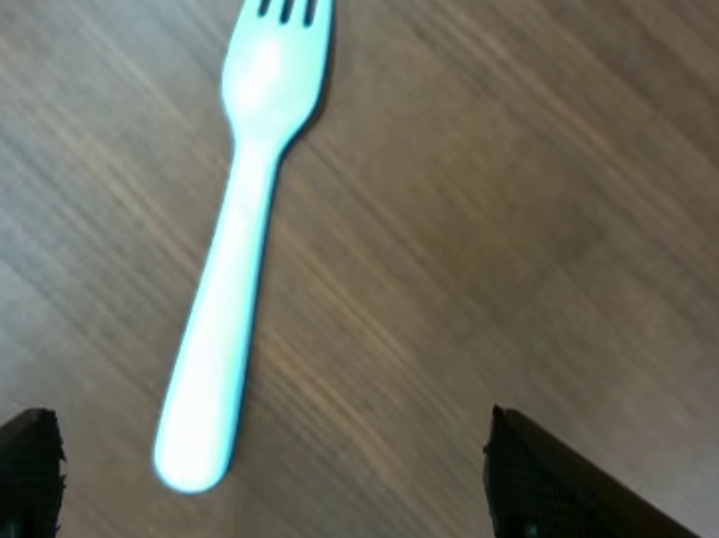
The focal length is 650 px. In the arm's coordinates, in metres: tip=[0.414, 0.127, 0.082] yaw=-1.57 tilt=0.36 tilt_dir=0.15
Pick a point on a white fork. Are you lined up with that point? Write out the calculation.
White fork: at (279, 50)
Where the gripper would land: (292, 296)
Offset right in the image ≈ -0.004 m
Offset up in the image ≈ 0.068 m
Image right, in the arm's axes = (cos(yaw), sin(yaw)) = (cos(-1.57), sin(-1.57)) = (0.001, -1.000)
Image up, in the arm's axes = (-sin(yaw), cos(yaw)) = (1.000, 0.001)
Move = offset right * image right + offset up * image up = -0.004 * (0.001, -1.000) + 0.068 * (1.000, 0.001) = (0.068, 0.004) m
Goal = tip + move = (0.414, 0.127) + (0.068, 0.004) = (0.482, 0.131) m
Distance to move = sqrt(0.068^2 + 0.004^2) = 0.068 m
Lined up (within 0.02 m)? 0.068 >= 0.02, so no
